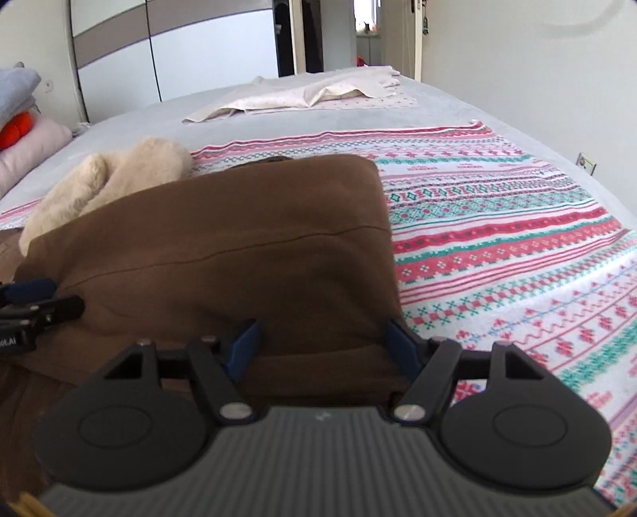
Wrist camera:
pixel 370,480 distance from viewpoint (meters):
0.04
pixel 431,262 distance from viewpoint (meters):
0.22
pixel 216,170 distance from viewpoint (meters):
0.37
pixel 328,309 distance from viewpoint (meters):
0.15
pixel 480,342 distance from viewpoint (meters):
0.16
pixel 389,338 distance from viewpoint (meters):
0.13
